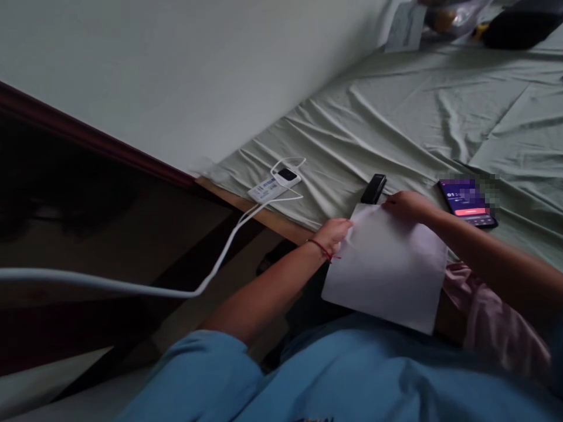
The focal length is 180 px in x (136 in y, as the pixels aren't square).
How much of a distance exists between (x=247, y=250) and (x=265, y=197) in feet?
2.307

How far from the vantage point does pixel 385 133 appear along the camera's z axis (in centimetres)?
49.6

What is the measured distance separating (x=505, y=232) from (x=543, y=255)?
0.082 meters

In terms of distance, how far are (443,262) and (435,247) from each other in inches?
1.48

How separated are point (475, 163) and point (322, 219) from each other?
1.401ft

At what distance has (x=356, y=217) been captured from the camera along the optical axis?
39.1 cm

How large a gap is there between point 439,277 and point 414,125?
1.831 feet

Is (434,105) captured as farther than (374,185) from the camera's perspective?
Yes

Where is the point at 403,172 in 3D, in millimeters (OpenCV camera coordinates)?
(305, -135, 408)

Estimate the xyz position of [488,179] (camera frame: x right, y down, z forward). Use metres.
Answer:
(0.431, -0.093, 0.275)

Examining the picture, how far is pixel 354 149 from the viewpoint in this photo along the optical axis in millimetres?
510

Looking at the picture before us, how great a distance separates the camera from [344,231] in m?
0.333

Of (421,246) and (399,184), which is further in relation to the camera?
(399,184)

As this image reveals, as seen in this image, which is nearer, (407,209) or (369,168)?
(407,209)

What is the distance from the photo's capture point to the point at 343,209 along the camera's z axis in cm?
43.3

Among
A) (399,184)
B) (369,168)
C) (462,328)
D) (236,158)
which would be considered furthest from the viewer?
(236,158)

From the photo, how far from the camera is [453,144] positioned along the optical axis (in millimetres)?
379

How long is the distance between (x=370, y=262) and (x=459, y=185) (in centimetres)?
30.1

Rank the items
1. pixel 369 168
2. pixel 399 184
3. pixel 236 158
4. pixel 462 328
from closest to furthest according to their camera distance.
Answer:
pixel 462 328
pixel 399 184
pixel 369 168
pixel 236 158

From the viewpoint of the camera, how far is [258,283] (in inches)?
12.25

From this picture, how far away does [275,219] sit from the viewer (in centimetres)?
52.2

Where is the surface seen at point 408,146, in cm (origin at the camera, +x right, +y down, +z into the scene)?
(34.4, -24.1, 43.6)

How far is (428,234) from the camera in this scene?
0.934ft
